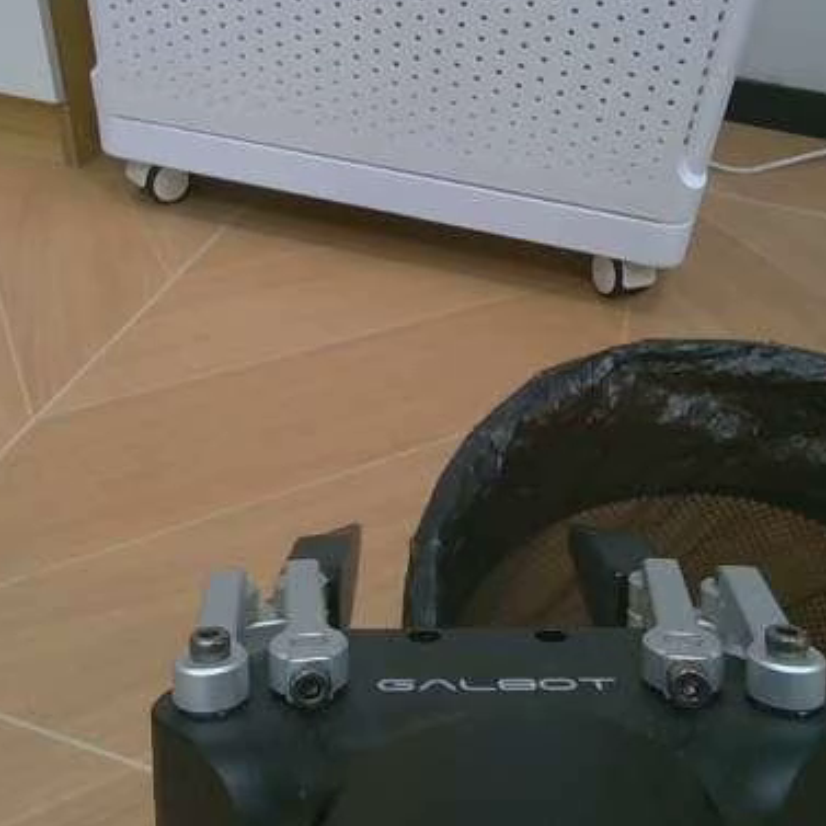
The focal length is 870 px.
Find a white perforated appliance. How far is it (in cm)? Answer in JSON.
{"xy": [456, 20], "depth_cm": 66.5}
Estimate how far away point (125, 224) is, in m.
0.839
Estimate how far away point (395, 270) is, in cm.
81.2
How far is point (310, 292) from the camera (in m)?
0.777
